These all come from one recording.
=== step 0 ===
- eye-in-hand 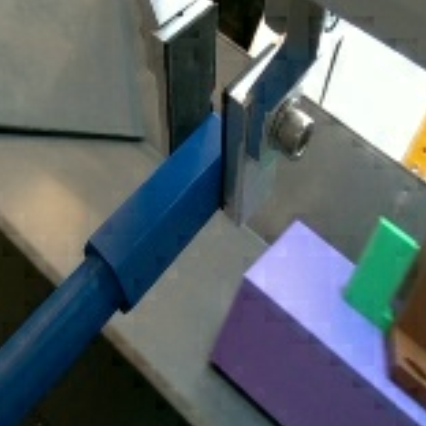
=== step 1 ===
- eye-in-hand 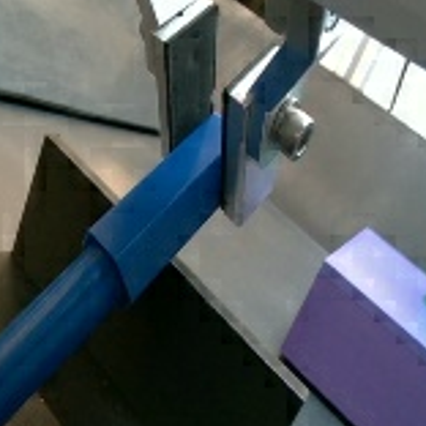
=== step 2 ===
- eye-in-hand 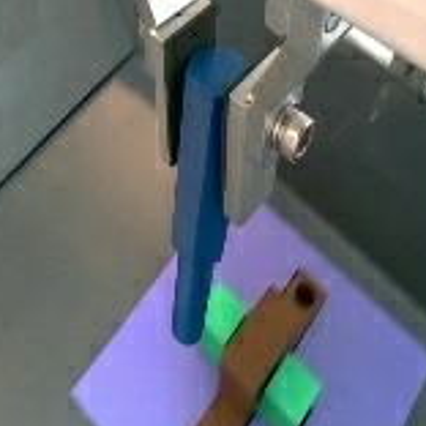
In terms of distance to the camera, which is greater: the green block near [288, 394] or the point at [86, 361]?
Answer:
The point at [86, 361]
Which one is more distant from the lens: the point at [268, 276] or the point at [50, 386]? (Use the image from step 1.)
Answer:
The point at [268, 276]
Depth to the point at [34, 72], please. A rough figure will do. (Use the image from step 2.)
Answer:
About 53 centimeters
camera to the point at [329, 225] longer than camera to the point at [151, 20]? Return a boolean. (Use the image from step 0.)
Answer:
True
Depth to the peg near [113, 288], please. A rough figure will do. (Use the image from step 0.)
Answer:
About 13 centimeters
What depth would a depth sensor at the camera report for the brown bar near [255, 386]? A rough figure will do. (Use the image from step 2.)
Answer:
About 29 centimeters
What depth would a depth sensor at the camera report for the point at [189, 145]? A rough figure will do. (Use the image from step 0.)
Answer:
About 14 centimeters
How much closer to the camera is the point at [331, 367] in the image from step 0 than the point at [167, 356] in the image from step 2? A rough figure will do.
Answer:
13 centimeters
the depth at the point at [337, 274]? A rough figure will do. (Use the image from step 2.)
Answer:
About 41 centimeters
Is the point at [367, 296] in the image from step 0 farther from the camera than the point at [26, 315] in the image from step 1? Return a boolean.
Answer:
True
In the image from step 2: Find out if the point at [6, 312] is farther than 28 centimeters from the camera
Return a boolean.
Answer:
True
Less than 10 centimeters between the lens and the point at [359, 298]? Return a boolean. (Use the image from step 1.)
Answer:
False
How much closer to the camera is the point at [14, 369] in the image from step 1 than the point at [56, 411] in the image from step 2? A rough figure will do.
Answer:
31 centimeters
